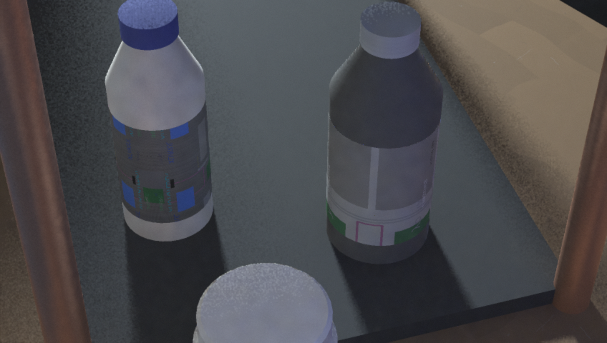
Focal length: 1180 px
Is it the surface at (567, 248) or the surface at (248, 122) that's closer to the camera?
surface at (567, 248)

please estimate depth for the bottle at (382, 140)
Give it in centimeters.
59.9

I'm trying to tell which is farther from the camera, the surface at (426, 18) or the surface at (166, 75).
surface at (426, 18)

Next: depth of the surface at (201, 203) minus depth of the surface at (237, 314). Give it in centimeters.
16.7

How much distance separates the camera from the surface at (406, 244)? Give it in centimeters.
65.7

how far away is the surface at (567, 248) from the bottle at (382, 140)
Give it in centimeters.
11.7

Find the real distance, not the image one, between the surface at (166, 75) and the surface at (237, 314). Give it in centimeters.
15.5

